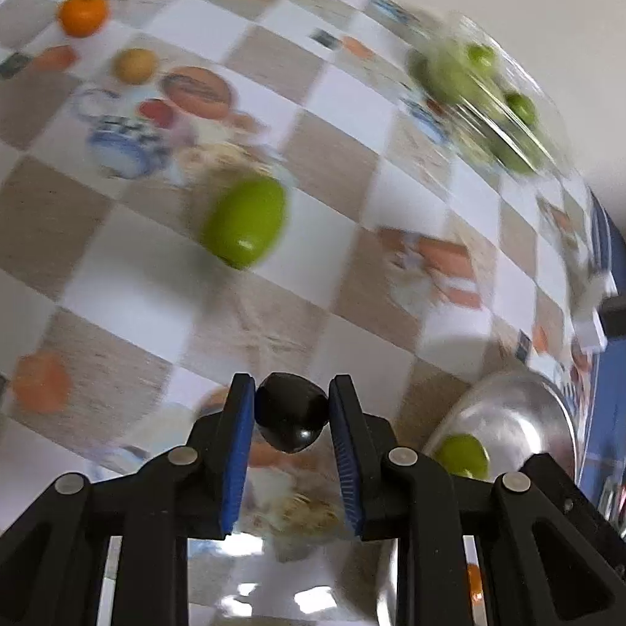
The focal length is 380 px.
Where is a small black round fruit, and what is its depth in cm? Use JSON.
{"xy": [290, 421], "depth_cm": 11.3}
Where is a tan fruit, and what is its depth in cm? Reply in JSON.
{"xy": [135, 65], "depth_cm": 18.5}
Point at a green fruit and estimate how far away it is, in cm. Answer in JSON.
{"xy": [462, 458], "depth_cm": 19.0}
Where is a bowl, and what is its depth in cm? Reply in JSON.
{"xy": [527, 406], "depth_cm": 25.0}
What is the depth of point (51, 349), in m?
0.15
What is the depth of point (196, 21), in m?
0.23
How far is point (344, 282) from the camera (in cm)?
22.3
